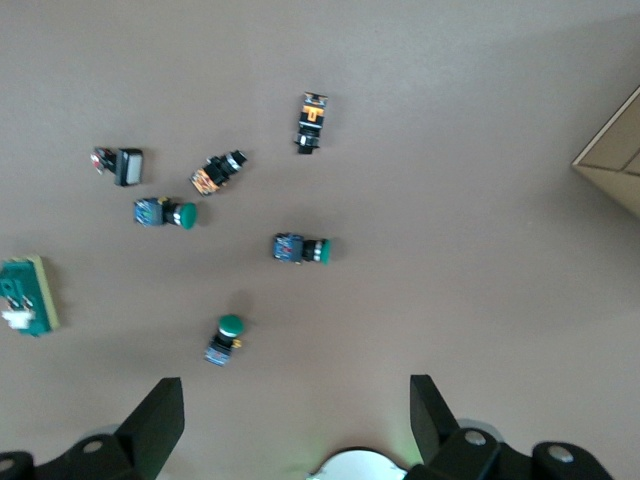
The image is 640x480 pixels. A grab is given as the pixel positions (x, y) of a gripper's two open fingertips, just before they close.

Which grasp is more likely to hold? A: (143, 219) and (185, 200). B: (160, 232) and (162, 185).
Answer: B

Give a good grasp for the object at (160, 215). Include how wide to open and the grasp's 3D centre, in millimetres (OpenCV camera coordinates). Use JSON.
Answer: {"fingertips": [[168, 190], [169, 229]], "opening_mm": 58, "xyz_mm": [-219, -44, 551]}

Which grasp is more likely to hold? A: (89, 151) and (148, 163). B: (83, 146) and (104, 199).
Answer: A

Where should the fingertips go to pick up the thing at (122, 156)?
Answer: [[109, 138], [130, 192]]

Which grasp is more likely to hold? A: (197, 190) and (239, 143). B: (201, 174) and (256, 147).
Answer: A

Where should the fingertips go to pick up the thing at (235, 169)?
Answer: [[205, 153], [235, 185]]

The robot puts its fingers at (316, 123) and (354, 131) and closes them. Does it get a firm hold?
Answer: No

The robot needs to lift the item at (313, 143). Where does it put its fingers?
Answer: [[292, 120], [329, 129]]

